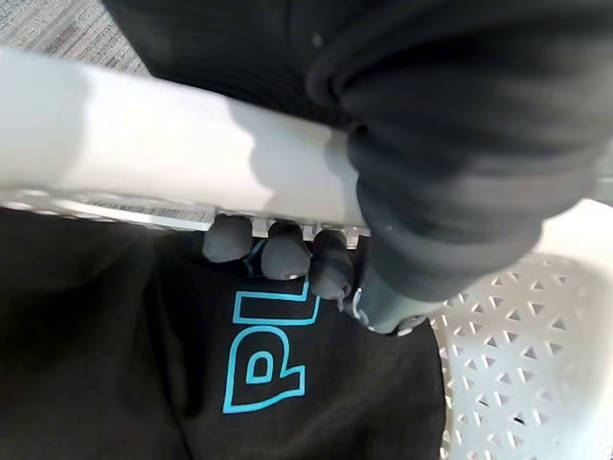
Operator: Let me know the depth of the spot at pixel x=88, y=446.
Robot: 109 millimetres
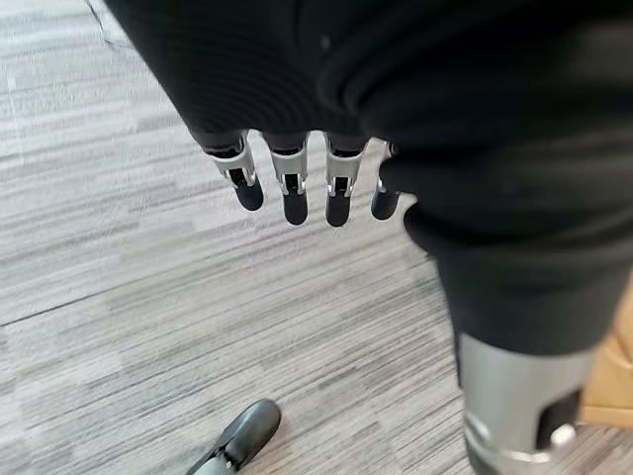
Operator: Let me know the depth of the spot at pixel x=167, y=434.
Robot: 497 millimetres
